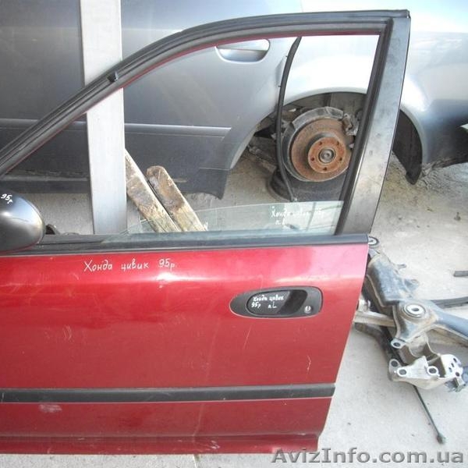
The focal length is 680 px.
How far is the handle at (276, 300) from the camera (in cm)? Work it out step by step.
Edge pixels: (230, 304), (322, 301)
True size ≈ 19.6 cm
Size in pixels = √((322 − 230)² + (304 − 301)²) = 92 px
Depth = focal length × true size / size in pixels = 680 × 19.6 / 92 = 144.9 cm
